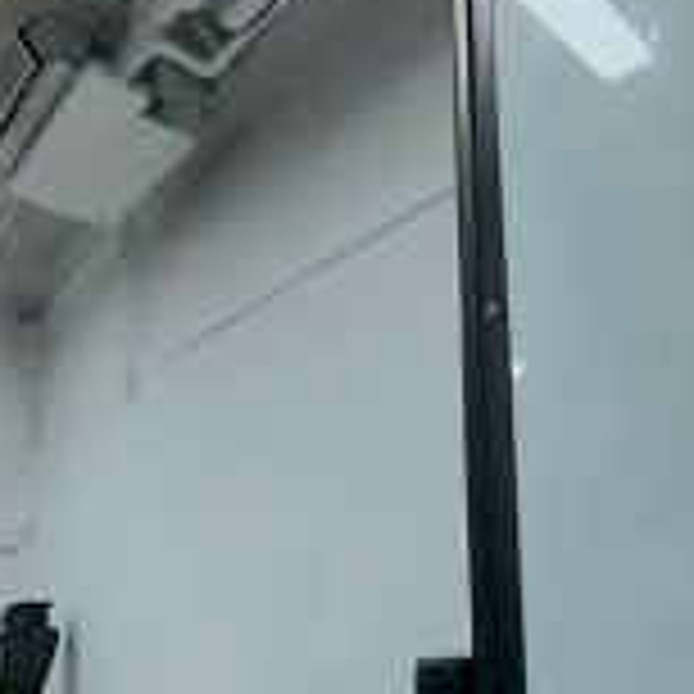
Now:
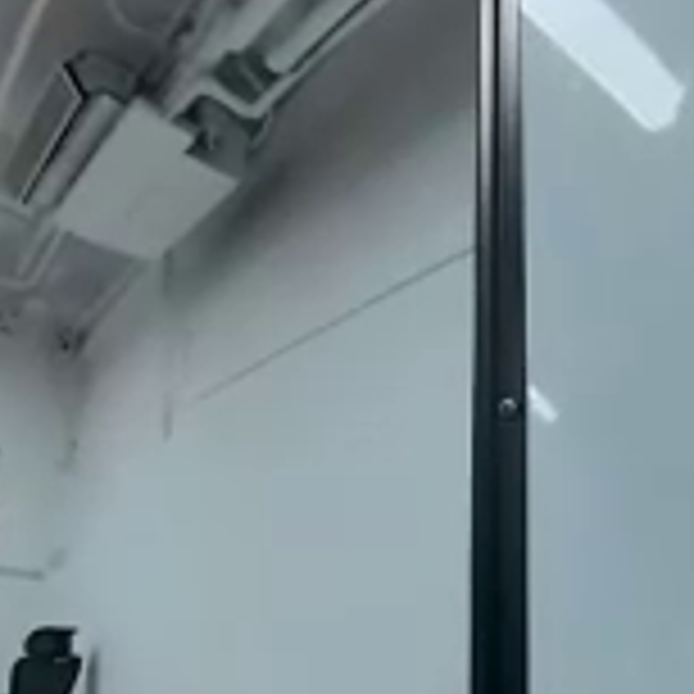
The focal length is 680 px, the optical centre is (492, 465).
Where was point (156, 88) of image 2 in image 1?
[110, 50]
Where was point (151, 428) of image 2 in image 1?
[118, 395]
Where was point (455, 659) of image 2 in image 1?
[433, 605]
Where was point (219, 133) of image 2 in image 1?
[175, 93]
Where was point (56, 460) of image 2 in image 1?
[22, 433]
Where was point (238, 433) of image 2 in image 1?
[206, 394]
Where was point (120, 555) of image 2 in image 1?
[91, 525]
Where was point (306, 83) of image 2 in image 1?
[261, 40]
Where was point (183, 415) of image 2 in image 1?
[149, 379]
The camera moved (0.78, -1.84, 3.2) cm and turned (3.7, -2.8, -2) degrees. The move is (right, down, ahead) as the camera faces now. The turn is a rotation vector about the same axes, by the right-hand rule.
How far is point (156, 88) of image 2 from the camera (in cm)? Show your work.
In image 1: (110, 50)
Lens distortion: too large to triangulate
Depth ~ 219.3 cm
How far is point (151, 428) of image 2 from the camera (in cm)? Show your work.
In image 1: (118, 395)
Lens distortion: too large to triangulate
Depth ~ 309.4 cm
